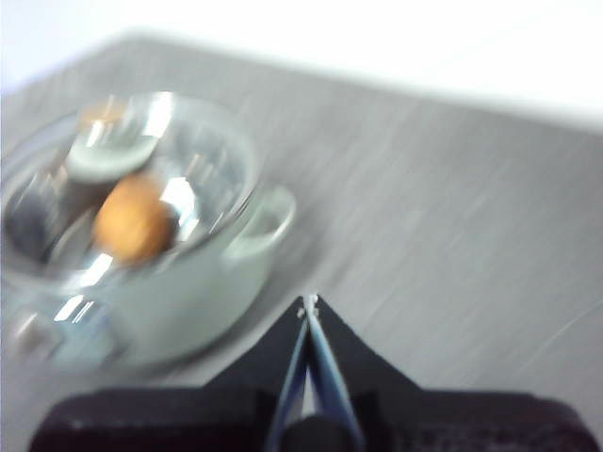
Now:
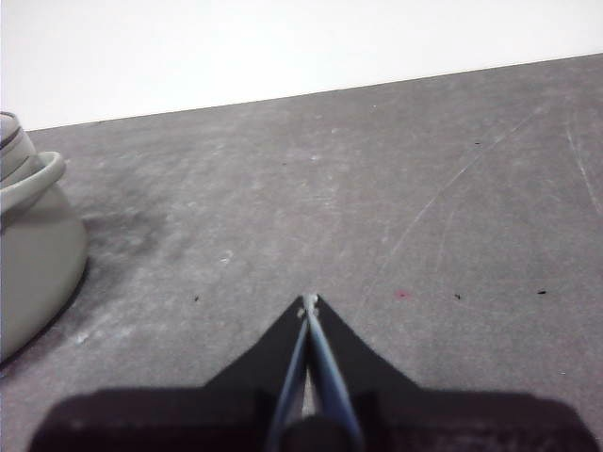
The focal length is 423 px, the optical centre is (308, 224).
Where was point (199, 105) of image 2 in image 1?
[370, 72]
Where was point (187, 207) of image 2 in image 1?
[350, 218]
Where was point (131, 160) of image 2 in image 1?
[302, 130]
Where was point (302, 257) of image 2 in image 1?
[449, 328]
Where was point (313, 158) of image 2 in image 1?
[476, 201]
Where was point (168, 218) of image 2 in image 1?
[335, 223]
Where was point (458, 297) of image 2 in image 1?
hidden
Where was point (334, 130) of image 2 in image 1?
[504, 167]
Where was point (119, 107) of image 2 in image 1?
[294, 50]
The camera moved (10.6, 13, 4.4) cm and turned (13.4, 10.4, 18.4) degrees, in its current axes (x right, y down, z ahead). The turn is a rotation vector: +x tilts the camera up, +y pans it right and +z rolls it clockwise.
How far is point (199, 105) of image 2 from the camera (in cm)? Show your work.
Match in image 1: (370, 72)
Lens distortion: small
Corrected for the turn = (370, 72) rotated by (-13.4, -10.4, -18.4) degrees = (260, 177)
Disparity in y = 177 - 105 = 72 px
Pixels from centre = 177 - 224 = -47 px
Depth = (focal length * move down - pixels from centre * move ahead) / disparity = (423 * 13 - (-47) * 4.4) / 72 = (5499 - (-206.8)) / 72 = 5705.8 / 72 = 79.2 cm
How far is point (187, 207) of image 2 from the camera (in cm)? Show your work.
Match in image 1: (350, 218)
Lens distortion: small
Corrected for the turn = (350, 218) rotated by (-13.4, -10.4, -18.4) degrees = (286, 316)
Disparity in y = 316 - 207 = 109 px
Pixels from centre = 316 - 224 = 92 px
Depth = (focal length * move down - pixels from centre * move ahead) / disparity = (423 * 13 - 92 * 4.4) / 109 = (5499 - 404.8) / 109 = 5094.2 / 109 = 46.7 cm
